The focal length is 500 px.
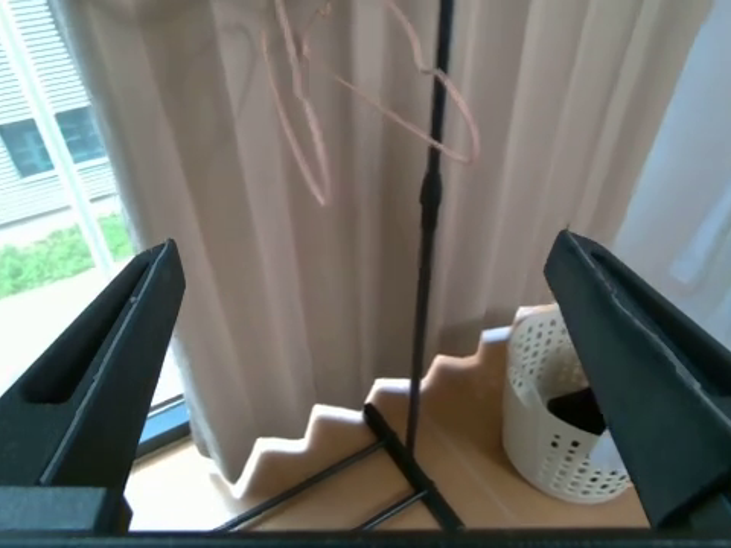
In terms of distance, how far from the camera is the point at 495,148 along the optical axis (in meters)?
1.12

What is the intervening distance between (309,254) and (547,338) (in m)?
0.71

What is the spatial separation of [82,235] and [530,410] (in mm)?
1042

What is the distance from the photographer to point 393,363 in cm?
142.6

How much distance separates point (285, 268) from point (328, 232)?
4.68 inches

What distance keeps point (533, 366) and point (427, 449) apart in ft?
1.23

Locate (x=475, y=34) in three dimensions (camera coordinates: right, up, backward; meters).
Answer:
(0.208, 0.459, -0.969)

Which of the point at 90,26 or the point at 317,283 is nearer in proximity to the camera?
the point at 90,26

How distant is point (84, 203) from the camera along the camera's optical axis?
40.72 inches

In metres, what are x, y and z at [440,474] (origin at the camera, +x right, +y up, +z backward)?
(0.187, -0.505, -1.276)

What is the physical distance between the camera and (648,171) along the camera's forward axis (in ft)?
5.14

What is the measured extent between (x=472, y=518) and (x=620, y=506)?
0.34 meters

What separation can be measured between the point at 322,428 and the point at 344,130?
2.951ft

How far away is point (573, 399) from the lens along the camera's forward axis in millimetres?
1449

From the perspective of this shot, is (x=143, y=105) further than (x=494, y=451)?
No

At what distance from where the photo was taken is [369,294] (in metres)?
1.22

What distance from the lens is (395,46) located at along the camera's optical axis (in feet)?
2.94

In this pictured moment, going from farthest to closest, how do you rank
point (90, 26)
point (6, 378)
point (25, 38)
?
point (6, 378)
point (25, 38)
point (90, 26)

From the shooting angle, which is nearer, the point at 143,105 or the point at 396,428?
the point at 143,105

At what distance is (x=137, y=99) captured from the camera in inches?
28.27

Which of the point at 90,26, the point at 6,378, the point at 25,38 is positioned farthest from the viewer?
the point at 6,378

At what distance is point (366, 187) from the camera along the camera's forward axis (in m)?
1.04

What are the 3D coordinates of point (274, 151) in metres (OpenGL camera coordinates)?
(-0.165, 0.221, -0.889)
